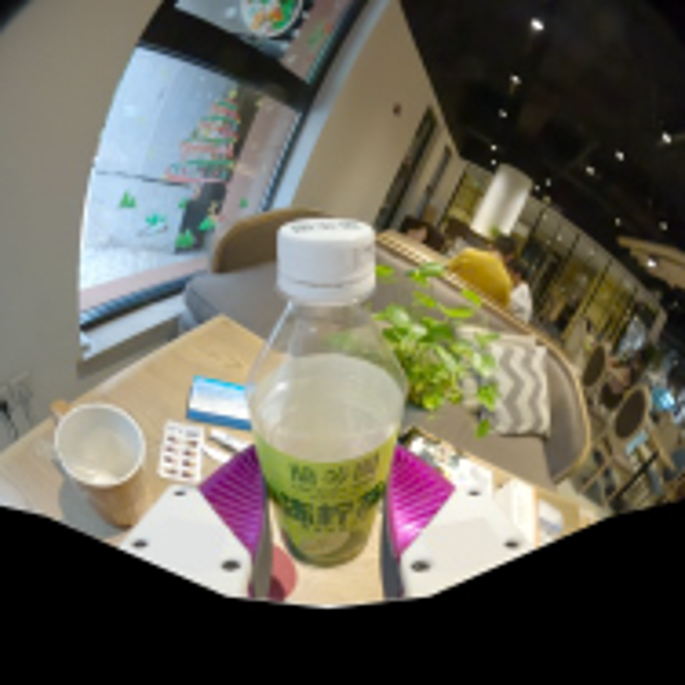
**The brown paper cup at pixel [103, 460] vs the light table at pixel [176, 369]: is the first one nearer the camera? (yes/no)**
yes

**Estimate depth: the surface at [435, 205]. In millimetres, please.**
roughly 5567 millimetres

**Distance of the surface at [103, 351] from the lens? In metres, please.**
roughly 0.856 metres

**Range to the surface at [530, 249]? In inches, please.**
roughly 205.5 inches

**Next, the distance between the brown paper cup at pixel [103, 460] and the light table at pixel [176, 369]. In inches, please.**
roughly 9.9 inches

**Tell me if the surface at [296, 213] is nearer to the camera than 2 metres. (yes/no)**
yes

